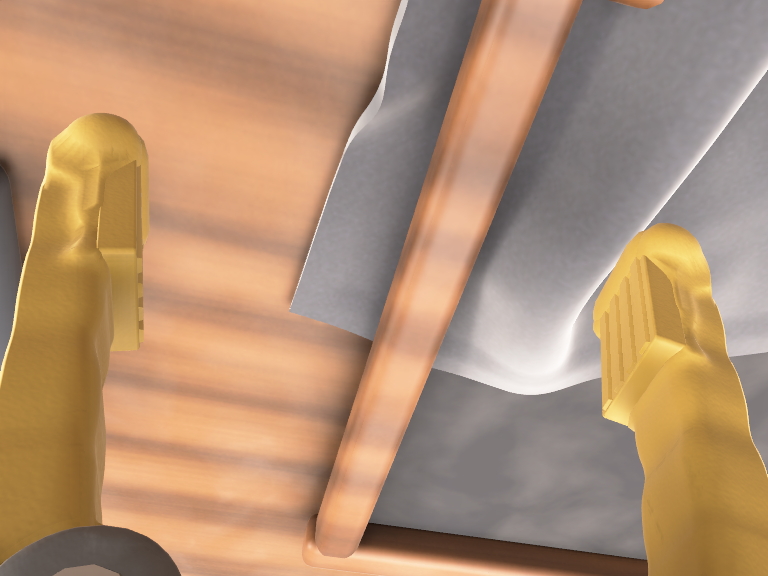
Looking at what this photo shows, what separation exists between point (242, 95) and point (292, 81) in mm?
16

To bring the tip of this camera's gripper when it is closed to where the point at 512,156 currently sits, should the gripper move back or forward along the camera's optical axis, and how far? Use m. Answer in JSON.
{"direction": "forward", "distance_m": 0.037}

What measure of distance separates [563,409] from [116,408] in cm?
19.6

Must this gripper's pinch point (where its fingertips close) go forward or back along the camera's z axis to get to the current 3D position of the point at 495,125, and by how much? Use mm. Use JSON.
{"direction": "forward", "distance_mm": 30}

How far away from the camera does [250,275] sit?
230 millimetres

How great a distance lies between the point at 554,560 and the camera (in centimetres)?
32.3

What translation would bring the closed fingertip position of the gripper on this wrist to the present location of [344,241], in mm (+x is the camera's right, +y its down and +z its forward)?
(-15, -3, 79)

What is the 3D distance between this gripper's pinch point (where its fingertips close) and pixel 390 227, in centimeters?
7.8

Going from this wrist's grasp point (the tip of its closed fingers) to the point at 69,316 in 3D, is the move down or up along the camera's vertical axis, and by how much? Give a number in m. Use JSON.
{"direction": "down", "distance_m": 0.017}

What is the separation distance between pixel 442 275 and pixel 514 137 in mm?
50

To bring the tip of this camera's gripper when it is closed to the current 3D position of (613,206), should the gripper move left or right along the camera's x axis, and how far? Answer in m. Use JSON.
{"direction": "right", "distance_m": 0.060}

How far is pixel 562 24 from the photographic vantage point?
150 millimetres

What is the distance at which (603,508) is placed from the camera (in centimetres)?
30.6

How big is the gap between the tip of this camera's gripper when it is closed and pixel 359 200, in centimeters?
7.2

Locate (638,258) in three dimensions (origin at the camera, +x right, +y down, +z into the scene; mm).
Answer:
(53, -6, 129)

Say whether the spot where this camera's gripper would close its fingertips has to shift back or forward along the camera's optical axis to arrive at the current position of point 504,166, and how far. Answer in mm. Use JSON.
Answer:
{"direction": "forward", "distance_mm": 38}

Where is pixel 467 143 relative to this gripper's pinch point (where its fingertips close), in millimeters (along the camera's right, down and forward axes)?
(21, -26, 34)

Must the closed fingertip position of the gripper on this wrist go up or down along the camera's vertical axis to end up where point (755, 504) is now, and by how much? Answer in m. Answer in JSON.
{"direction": "down", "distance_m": 0.042}

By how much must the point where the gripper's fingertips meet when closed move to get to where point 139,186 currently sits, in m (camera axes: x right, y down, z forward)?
(-0.045, -0.005, -0.025)

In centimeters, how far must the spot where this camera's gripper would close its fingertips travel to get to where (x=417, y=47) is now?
6.6
